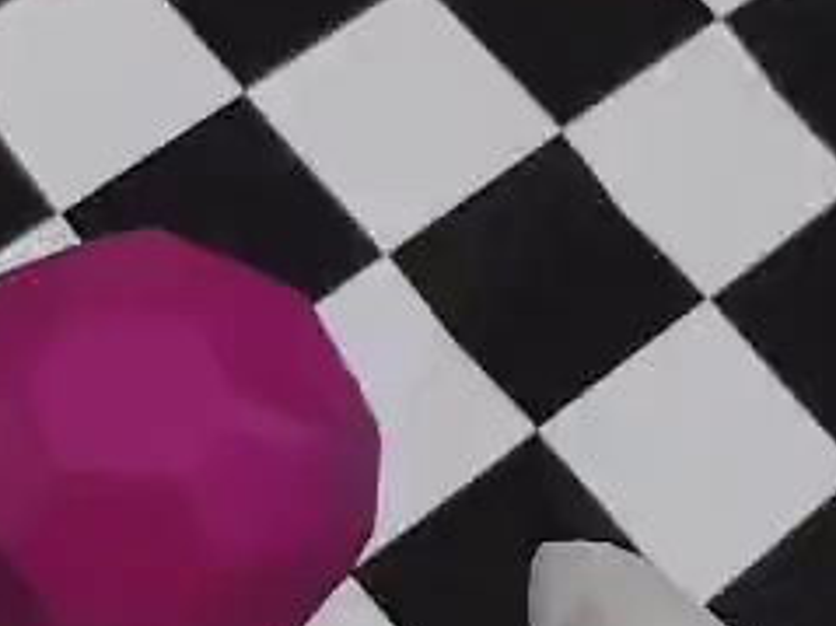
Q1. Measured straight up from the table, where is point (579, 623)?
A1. Point (579, 623) is 4.2 centimetres above the table.

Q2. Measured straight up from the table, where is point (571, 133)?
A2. Relative to the table, the height of point (571, 133) is 0.0 centimetres.

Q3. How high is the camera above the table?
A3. The lens's height over the table is 15.1 centimetres.

